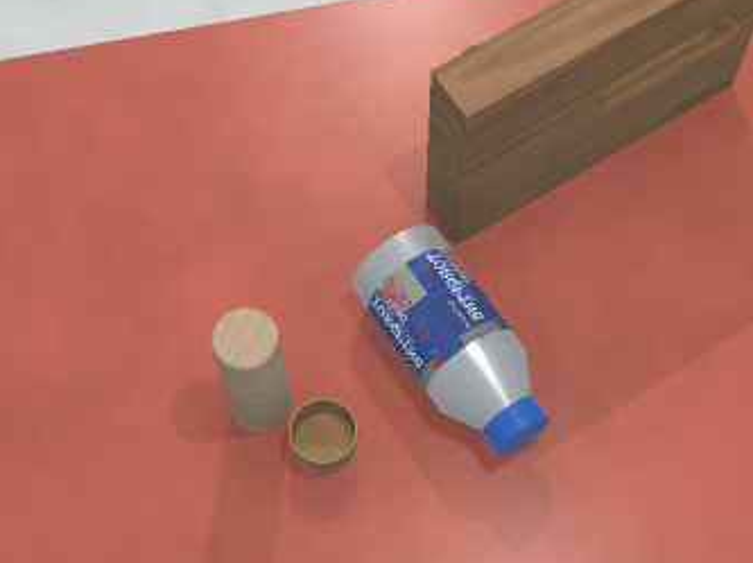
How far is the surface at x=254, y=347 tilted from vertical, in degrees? around 89°
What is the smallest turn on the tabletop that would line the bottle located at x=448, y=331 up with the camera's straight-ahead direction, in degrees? around 31°
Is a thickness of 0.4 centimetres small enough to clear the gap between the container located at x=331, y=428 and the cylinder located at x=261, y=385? yes
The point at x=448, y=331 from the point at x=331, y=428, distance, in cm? around 7.8 centimetres
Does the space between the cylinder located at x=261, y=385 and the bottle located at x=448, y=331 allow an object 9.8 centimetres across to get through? no
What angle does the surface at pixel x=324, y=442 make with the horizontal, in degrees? around 0°
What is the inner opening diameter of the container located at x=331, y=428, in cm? around 3.1 centimetres
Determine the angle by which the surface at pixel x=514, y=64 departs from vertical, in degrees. around 90°
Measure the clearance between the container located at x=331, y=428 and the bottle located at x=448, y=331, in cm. around 3.5 centimetres
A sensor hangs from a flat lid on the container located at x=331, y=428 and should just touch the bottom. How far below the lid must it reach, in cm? around 1.5 centimetres
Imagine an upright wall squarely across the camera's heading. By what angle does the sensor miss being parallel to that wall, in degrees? around 64°
